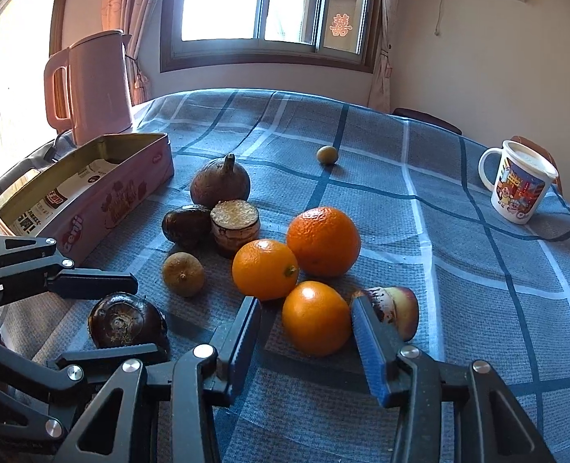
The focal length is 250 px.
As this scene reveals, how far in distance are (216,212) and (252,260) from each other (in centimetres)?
5.6

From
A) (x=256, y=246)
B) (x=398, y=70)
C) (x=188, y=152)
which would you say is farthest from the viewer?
(x=398, y=70)

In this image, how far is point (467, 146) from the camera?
1.058 feet

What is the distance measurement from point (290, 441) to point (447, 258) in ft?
0.603

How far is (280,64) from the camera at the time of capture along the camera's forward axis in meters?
1.326

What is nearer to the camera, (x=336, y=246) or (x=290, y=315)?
(x=290, y=315)

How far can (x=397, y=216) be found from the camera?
0.756 feet

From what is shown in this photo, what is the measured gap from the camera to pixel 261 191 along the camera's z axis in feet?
0.803

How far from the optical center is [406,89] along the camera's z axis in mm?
1983

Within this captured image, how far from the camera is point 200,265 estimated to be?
148 mm

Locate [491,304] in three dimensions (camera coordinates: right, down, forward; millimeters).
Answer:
(167, 59, 147)

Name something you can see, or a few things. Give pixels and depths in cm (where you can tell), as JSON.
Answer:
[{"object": "small green fruit", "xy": [327, 155], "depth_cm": 30.5}, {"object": "small tan fruit", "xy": [182, 274], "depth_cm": 13.6}, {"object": "pink kettle", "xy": [91, 86]}, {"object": "blue plaid cloth", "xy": [445, 263], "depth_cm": 17.6}, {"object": "purple pointed fruit", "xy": [220, 185], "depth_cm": 18.8}, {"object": "dark fruit", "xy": [126, 319], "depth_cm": 10.4}]

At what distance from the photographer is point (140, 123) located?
441 mm

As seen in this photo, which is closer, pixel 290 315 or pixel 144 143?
pixel 290 315

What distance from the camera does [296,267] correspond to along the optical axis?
139 mm

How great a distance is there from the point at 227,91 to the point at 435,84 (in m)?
2.276

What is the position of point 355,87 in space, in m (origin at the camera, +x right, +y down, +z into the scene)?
(0.591, -1.269, 1.891)

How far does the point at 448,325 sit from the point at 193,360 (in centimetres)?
15.2
